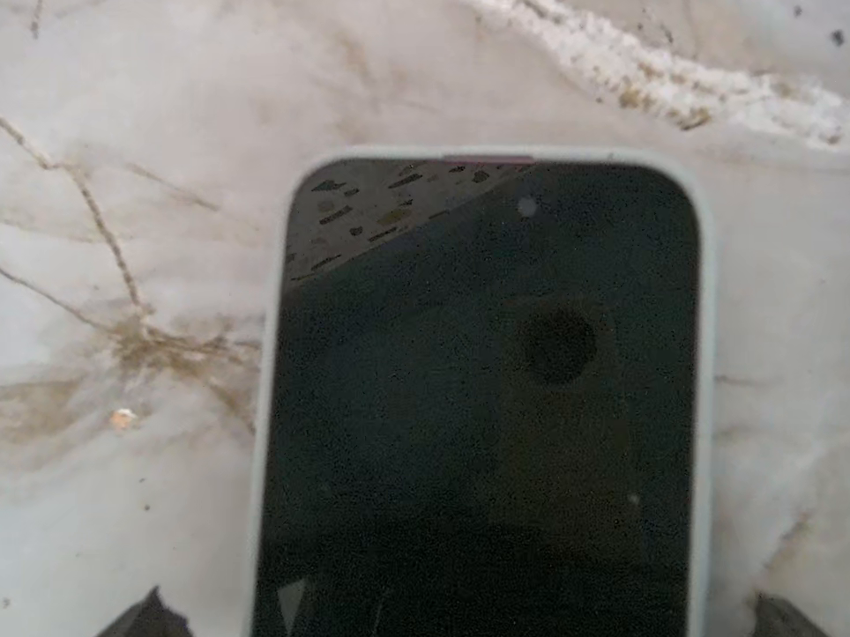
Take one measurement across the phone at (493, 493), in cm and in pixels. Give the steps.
Actual size: about 7.6 cm
Edges: (254, 481), (710, 505)
Size in pixels = sqrt((710 - 254)^2 + (505 - 481)^2) = 457 px
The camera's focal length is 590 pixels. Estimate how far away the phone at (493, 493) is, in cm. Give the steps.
Distance from the camera = focal length * actual size / size in pixels = 590 * 7.6 / 457 = 9.8 cm
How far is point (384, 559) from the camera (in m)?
0.100
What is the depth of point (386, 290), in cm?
10.3
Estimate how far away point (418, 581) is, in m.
0.099
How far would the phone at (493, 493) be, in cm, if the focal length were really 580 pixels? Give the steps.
Distance from the camera = focal length * actual size / size in pixels = 580 * 7.6 / 457 = 9.6 cm
